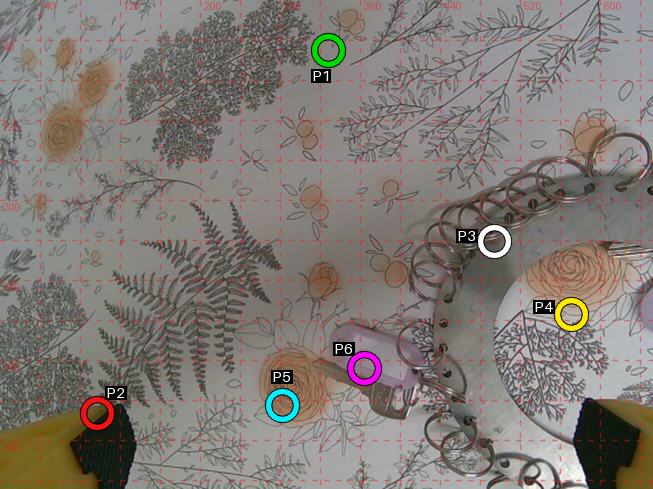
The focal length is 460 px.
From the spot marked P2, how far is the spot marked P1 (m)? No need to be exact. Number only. 0.21
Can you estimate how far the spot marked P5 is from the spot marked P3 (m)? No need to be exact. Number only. 0.14
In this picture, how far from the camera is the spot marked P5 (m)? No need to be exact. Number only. 0.24
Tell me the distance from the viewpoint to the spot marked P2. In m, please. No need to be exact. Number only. 0.09
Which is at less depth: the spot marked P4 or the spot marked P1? spot marked P4
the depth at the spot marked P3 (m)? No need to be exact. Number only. 0.20
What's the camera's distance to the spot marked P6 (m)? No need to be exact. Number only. 0.22
